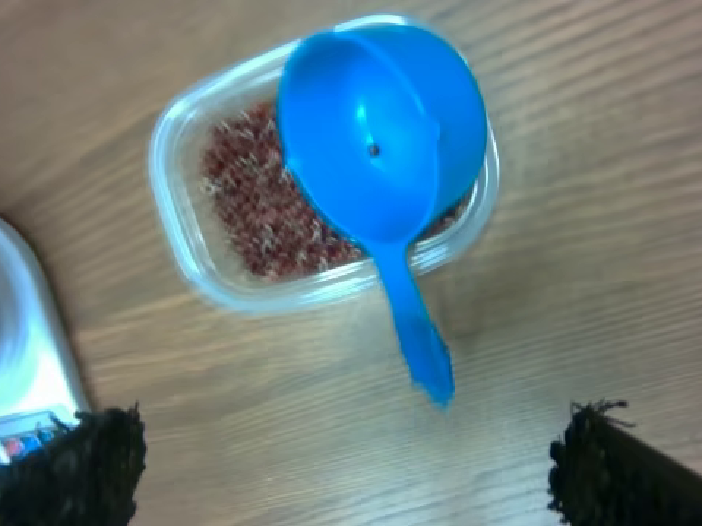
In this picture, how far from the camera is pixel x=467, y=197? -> 0.213 m
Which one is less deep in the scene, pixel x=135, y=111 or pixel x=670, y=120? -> pixel x=670, y=120
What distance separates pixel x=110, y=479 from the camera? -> 0.083 m
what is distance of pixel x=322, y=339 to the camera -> 0.304 m
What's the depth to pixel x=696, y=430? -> 0.265 m
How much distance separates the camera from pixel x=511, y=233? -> 0.273 m
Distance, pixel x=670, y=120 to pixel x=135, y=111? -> 0.320 m
